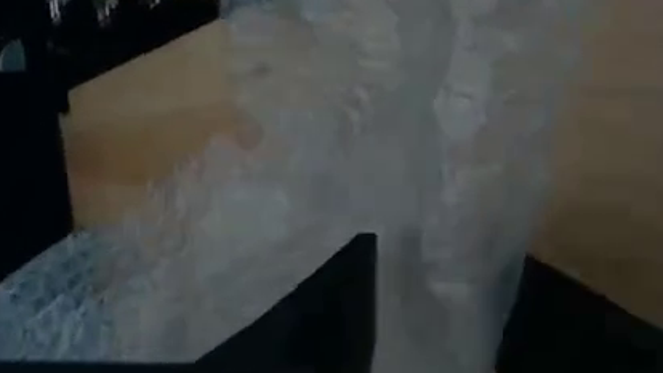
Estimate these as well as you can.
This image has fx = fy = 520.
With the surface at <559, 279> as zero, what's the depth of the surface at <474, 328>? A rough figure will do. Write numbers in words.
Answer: Twenty-five millimetres.
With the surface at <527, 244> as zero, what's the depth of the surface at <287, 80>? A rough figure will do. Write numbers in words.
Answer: Sixty-one millimetres.
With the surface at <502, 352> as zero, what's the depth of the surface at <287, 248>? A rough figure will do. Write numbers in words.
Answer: Sixty-eight millimetres.
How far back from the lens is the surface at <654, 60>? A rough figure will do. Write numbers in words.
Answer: Seventy-four millimetres.
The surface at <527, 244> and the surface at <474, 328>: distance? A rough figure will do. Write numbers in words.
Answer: Twenty-three millimetres.
